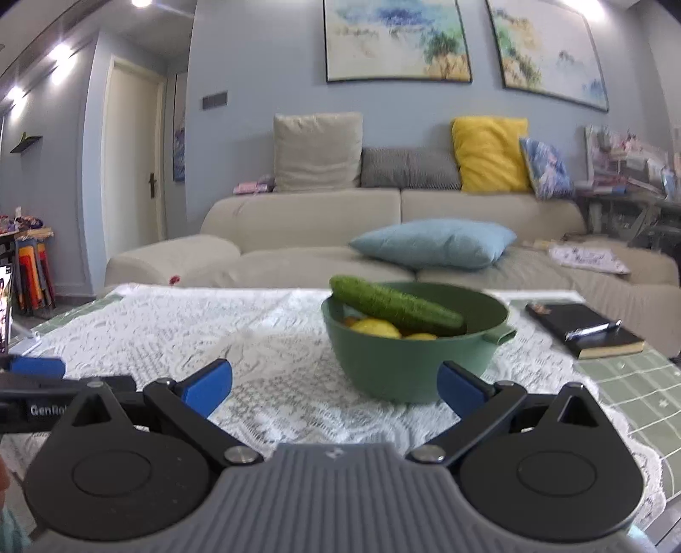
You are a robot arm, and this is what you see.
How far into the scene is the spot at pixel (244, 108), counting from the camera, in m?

1.56m

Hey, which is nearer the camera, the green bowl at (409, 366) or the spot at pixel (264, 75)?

The green bowl at (409, 366)

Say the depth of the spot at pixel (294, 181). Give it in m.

1.50m

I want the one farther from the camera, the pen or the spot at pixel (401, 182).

The spot at pixel (401, 182)

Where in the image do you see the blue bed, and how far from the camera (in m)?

Blue bed not found

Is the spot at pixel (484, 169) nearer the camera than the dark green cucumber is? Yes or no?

No

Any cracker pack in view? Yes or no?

No

